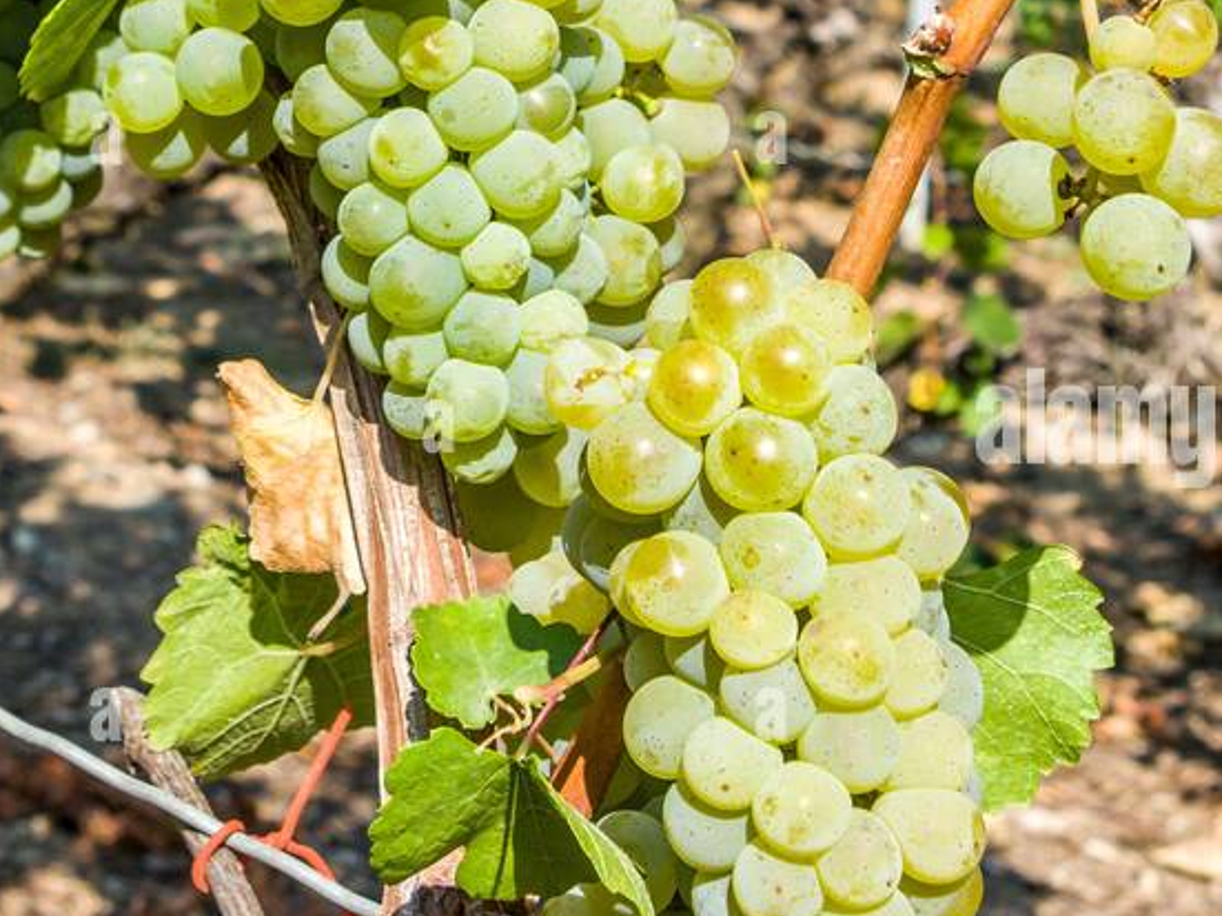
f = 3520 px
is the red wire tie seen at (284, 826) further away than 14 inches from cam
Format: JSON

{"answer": true}

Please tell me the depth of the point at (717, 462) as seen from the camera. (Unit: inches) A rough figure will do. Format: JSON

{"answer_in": 20}

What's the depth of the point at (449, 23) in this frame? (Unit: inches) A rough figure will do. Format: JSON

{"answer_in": 21}

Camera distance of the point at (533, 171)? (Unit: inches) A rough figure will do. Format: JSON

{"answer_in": 21}

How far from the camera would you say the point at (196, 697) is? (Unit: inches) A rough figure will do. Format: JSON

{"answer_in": 23}

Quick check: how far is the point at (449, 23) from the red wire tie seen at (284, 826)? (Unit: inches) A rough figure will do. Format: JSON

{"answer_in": 5}

